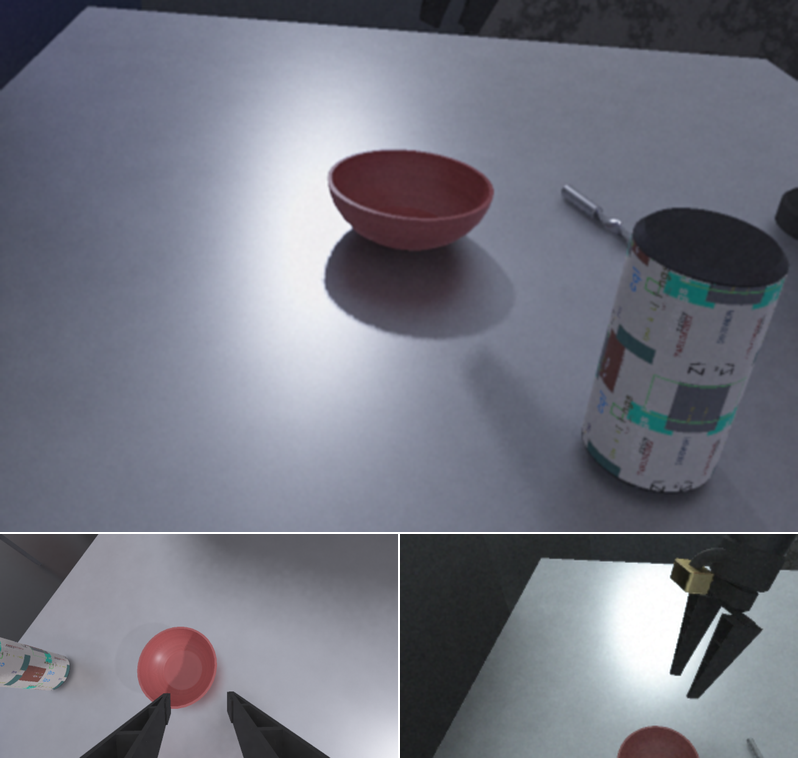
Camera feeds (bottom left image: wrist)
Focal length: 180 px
Estimate depth: the bowl @ 177,665. Report lengths in m. A rough figure will do. Just the number.
Answer:
0.28
Estimate depth: the can @ 31,667. Report lengths in m. A rough figure will do. Just the number.
Answer:
0.26
Estimate depth: point 107,674. Report lengths in m. A rough figure will do. Just the number.
Answer:
0.31
Estimate depth: point 323,542. Report lengths in m. A rough figure will do. Just the number.
Answer:
0.30
Estimate depth: point 186,745. Report lengths in m. A rough figure will do. Just the number.
Answer:
0.25
Estimate depth: point 46,753. Report lengths in m. A rough figure will do. Just the number.
Answer:
0.28
Point 71,698 farther than point 327,660 by? Report lengths in m. A rough figure will do. Just the number.
Answer:
0.06
